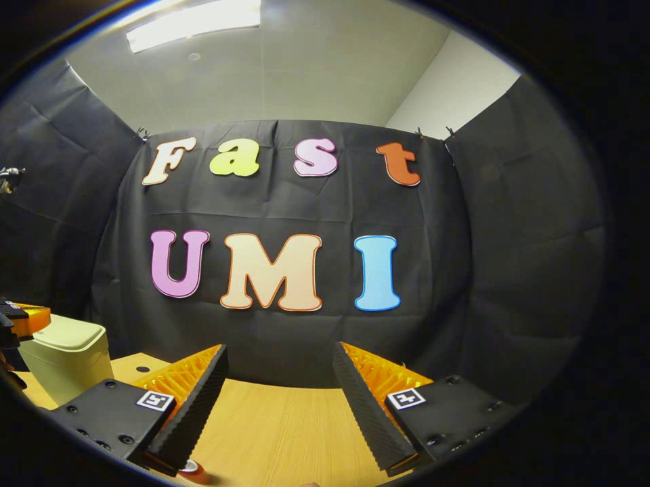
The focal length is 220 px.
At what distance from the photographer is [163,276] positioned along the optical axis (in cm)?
67.9

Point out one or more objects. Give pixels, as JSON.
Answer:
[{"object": "bin", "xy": [66, 355]}]

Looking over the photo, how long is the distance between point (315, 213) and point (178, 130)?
1001 mm

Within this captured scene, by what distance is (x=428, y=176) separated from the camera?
97.5 cm

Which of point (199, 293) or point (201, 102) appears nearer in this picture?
point (199, 293)

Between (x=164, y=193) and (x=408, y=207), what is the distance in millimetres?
1059

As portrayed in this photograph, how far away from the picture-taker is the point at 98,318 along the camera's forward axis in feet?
1.87

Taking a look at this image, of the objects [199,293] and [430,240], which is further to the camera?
[430,240]

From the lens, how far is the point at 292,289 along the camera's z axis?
0.72m

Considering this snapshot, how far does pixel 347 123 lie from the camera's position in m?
1.07

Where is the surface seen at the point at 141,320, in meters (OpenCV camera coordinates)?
(-0.737, 0.349, 0.630)

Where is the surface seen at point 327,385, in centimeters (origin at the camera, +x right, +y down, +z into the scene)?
(3.9, 56.4, 64.1)

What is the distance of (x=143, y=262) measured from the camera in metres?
0.69

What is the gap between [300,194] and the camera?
85.1 cm

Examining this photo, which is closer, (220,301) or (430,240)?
(220,301)

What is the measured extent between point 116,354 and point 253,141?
1.37 metres

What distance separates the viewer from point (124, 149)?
0.72 metres

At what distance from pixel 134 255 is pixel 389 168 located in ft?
4.00
